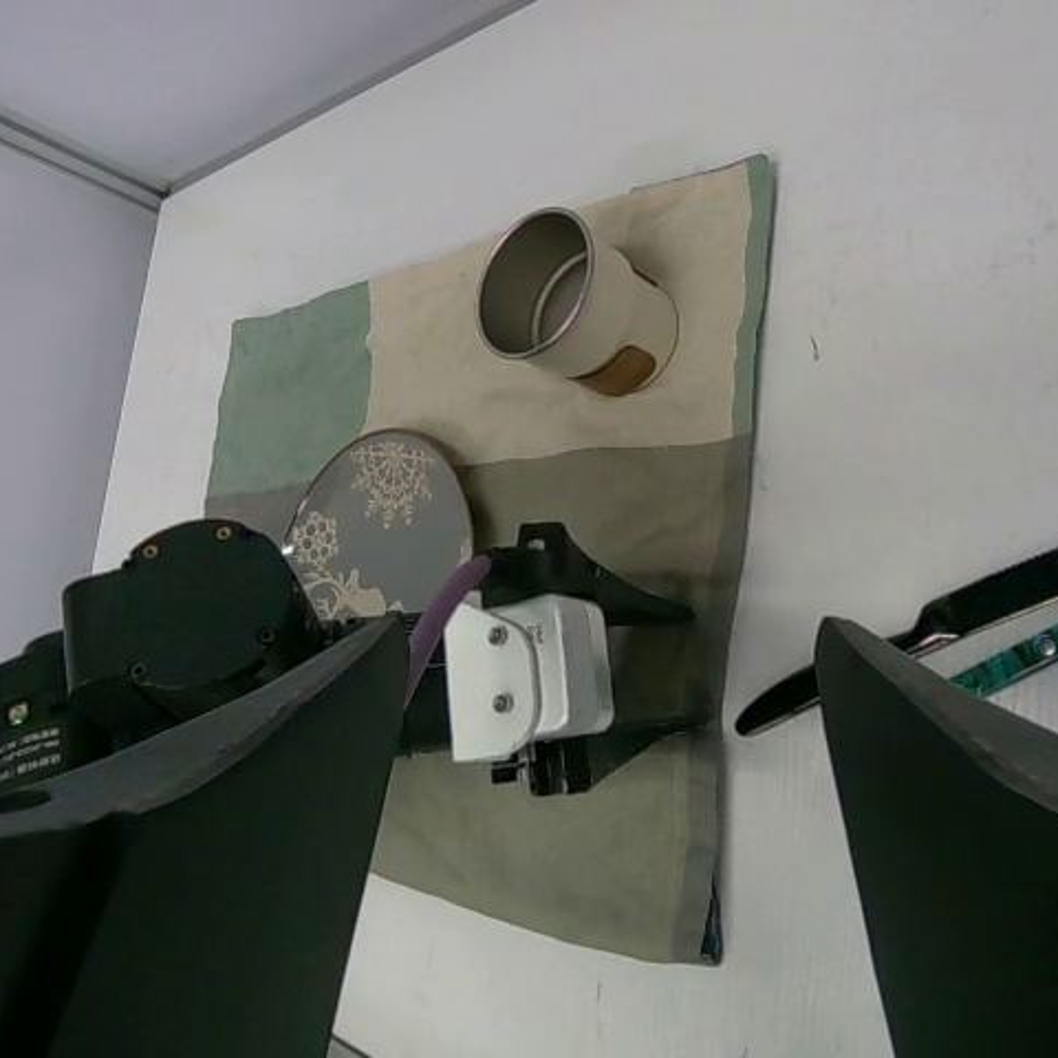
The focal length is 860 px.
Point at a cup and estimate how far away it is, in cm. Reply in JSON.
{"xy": [538, 263], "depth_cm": 45.1}
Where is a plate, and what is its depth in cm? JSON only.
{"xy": [382, 527], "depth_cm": 58.0}
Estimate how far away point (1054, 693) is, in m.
0.32
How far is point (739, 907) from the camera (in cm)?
38.7
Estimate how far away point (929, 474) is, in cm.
36.8
